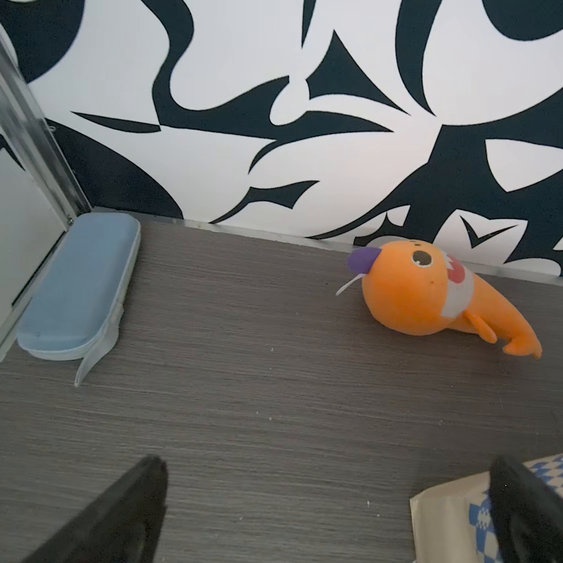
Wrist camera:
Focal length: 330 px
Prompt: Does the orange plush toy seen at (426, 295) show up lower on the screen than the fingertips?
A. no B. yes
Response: A. no

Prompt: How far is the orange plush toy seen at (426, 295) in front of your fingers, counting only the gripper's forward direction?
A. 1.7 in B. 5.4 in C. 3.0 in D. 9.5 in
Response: D. 9.5 in

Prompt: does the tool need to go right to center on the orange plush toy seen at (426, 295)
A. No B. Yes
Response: B. Yes

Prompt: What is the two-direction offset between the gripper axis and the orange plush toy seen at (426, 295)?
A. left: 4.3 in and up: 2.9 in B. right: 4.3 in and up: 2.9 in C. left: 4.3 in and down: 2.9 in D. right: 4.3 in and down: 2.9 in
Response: D. right: 4.3 in and down: 2.9 in

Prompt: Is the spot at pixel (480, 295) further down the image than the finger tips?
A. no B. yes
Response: A. no

